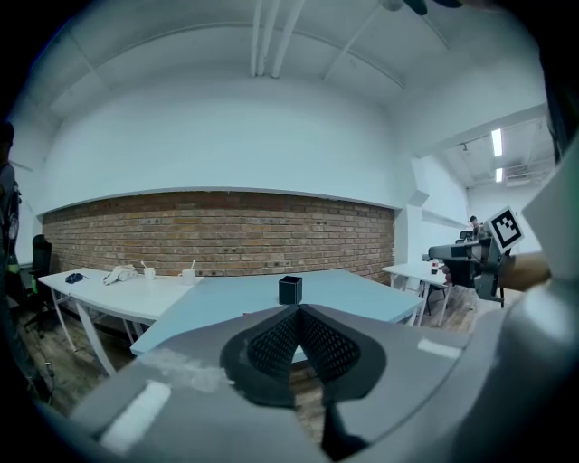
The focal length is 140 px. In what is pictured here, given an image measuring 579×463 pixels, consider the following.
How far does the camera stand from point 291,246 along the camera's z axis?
3.586 ft

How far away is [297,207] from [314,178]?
0.882ft

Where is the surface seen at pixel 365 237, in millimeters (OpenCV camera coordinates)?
(757, 34, 1298)

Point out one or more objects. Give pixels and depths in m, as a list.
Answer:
- pen holder (290, 289): 0.551 m

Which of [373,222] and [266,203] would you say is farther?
[373,222]

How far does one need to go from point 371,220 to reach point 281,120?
1.279m

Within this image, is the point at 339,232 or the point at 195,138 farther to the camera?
the point at 339,232

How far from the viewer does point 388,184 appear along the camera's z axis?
1258mm

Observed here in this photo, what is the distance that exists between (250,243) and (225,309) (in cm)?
55.6

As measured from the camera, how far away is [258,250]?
1.021 m

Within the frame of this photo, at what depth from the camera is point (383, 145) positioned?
1261 mm

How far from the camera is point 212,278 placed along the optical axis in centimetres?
89.3

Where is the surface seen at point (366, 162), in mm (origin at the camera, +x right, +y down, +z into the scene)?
(756, -718, 1170)

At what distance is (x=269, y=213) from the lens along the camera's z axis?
104.5 cm

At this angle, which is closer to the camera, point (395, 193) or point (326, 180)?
point (326, 180)

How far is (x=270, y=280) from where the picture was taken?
0.904 m

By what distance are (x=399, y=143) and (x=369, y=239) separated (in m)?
1.277

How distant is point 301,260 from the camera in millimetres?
1114
